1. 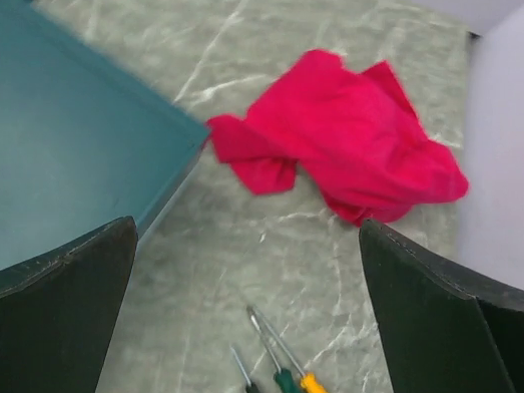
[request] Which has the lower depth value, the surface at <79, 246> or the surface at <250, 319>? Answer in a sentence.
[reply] It's the surface at <79, 246>.
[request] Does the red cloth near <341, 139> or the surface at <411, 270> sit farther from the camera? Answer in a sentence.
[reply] It would be the red cloth near <341, 139>.
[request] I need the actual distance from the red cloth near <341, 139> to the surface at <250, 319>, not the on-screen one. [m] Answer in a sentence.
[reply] I'd say 0.220 meters.
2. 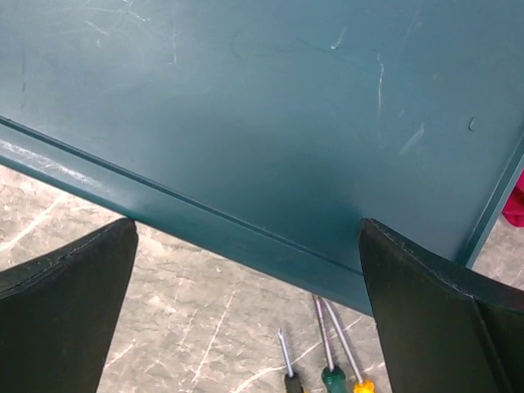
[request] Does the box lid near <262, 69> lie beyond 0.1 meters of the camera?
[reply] yes
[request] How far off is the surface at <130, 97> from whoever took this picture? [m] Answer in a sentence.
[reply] I'd estimate 0.139 meters.
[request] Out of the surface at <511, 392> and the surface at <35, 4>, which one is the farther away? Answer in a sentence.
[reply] My answer is the surface at <35, 4>.
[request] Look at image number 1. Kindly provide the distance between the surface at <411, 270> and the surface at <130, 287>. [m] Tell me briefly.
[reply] Just about 0.363 meters.
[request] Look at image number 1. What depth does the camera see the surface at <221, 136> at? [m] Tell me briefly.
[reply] About 0.450 meters from the camera.
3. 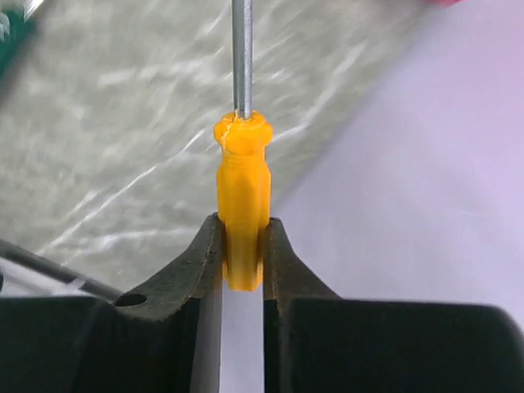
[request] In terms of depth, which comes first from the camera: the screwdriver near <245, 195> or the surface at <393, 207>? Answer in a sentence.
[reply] Pretty sure it's the screwdriver near <245, 195>.
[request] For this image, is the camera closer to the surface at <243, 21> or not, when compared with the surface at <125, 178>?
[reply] yes
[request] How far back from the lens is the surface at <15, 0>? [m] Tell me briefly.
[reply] Roughly 0.237 meters from the viewpoint.
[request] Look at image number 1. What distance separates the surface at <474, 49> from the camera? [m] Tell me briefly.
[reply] Roughly 0.647 meters.
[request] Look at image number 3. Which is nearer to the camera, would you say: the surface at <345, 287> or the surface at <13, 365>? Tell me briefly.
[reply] The surface at <13, 365>.
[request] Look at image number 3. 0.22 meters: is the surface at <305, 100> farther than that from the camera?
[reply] yes
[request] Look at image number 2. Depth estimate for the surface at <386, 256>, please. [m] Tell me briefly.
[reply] About 0.117 meters from the camera.
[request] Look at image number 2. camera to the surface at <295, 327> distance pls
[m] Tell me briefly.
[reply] Somewhere near 0.335 meters.
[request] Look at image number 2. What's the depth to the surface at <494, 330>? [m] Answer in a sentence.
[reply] I'd say 0.064 meters.
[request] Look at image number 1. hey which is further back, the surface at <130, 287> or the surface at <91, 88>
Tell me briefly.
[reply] The surface at <130, 287>.
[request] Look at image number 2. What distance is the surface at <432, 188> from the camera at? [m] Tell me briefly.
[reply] Close to 0.152 meters.
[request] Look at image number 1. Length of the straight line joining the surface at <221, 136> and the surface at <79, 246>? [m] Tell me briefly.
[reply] Just about 0.351 meters.
